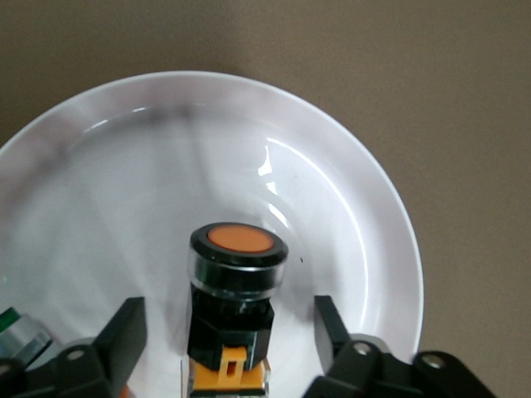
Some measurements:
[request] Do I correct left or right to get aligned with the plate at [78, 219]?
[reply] Confirmed: left.
